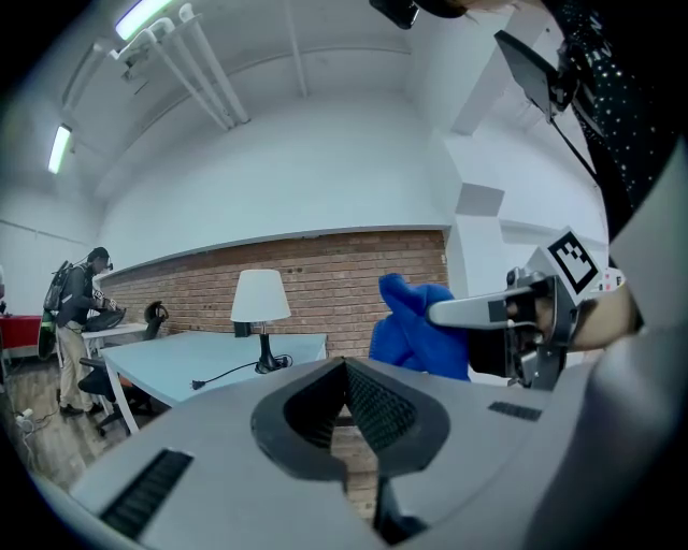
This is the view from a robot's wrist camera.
Can you tell how far the lamp at (260, 306) is from the camera (inches)? Answer in JSON. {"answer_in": 18.8}
Estimate the camera's range to pixel (289, 290). I need it in inches. Answer in JSON. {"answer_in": 43.4}
Determine the distance from the lamp at (260, 306) to pixel (341, 322). I need it in inches. Answer in JSON. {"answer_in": 26.7}
Work out how far pixel (240, 348) is from the camera's viewpoint. I need it in inches. Answer in JSON. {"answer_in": 29.6}
What is the Euclidean distance between pixel (289, 290) and pixel (353, 393) (inches)? Answer in JSON. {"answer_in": 42.5}
Estimate depth: pixel (400, 191). I need it in inches. Answer in JSON. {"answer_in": 40.0}
How far back from the lens is pixel (353, 393) (inches)? Answer in JSON. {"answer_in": 3.6}
Now find how far pixel (400, 191) is from pixel (397, 136). I need it in inches. Answer in JSON. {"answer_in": 22.7}
